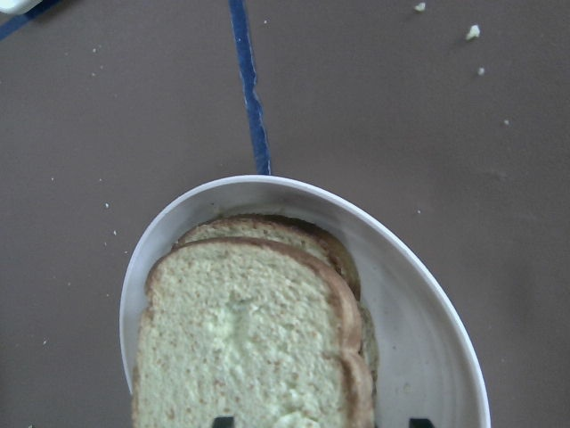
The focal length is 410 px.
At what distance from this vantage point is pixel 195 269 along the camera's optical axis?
0.19 metres

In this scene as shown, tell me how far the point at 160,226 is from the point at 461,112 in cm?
15.9

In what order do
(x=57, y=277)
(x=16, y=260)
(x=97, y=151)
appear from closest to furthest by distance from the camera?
1. (x=97, y=151)
2. (x=57, y=277)
3. (x=16, y=260)

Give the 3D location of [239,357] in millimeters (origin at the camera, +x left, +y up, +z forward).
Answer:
(20, -61, 174)

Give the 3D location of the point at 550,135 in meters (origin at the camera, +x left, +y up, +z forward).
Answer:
(-0.100, 0.029, 0.156)

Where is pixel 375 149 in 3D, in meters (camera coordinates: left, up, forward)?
(-0.041, 0.029, 0.189)

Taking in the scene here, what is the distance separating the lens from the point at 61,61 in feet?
0.95

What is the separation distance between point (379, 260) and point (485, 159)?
0.06 meters

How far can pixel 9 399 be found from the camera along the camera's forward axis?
15.62 inches

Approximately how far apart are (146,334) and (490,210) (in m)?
0.16

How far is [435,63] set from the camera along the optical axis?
0.565 feet

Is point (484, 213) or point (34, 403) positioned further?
point (34, 403)

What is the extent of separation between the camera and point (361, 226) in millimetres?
197

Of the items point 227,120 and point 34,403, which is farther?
point 34,403

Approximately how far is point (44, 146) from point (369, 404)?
0.955ft

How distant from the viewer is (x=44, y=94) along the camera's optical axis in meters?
0.30

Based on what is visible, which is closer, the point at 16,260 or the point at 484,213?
the point at 484,213

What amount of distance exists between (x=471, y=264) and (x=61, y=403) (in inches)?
13.82

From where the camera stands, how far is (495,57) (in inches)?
6.34

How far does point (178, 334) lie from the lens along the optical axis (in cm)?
18.8

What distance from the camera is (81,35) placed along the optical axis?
0.28 m

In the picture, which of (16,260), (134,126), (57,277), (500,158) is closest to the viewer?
(500,158)

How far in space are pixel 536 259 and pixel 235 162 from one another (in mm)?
150
